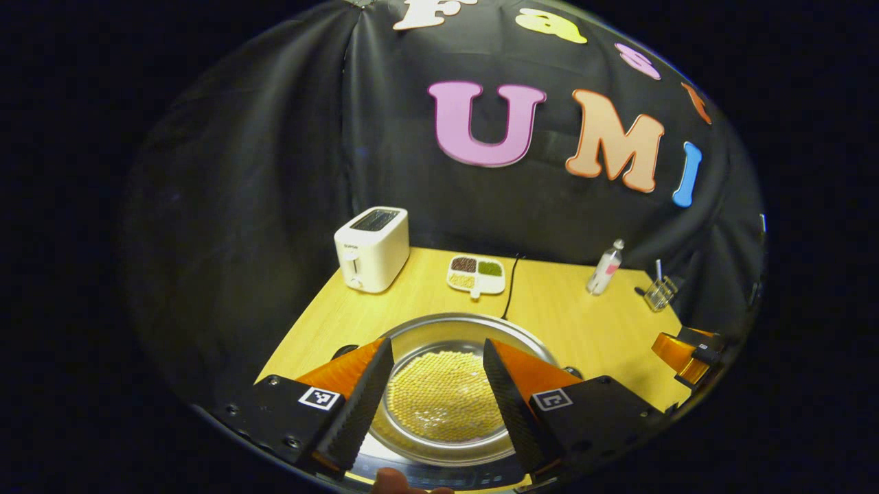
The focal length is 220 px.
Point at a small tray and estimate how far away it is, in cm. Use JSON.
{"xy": [477, 273], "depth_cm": 58.2}
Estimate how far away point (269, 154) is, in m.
0.319
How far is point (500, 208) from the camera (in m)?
0.602
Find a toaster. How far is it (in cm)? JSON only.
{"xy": [371, 239], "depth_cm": 44.2}
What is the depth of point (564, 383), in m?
0.075
